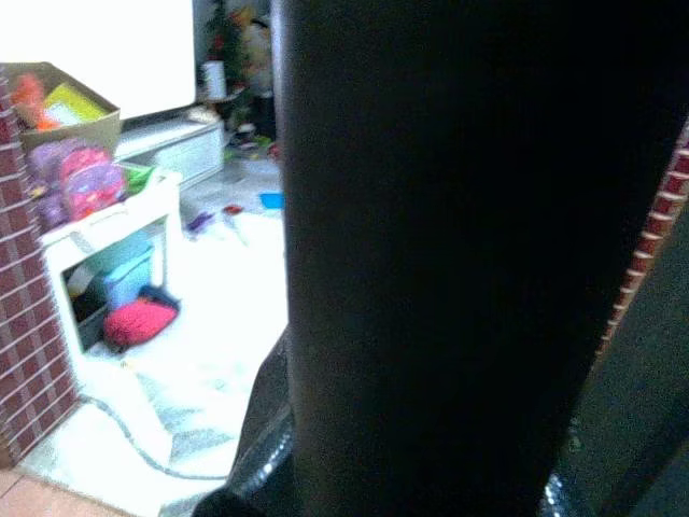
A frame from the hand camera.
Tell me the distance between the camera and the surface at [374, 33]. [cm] 5.2
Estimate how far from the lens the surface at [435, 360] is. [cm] 6.1
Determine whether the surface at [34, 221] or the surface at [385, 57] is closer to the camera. surface at [385, 57]
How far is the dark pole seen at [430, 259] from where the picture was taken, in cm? 6.0
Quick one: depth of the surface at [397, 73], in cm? 5.3
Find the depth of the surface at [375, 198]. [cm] 5.9
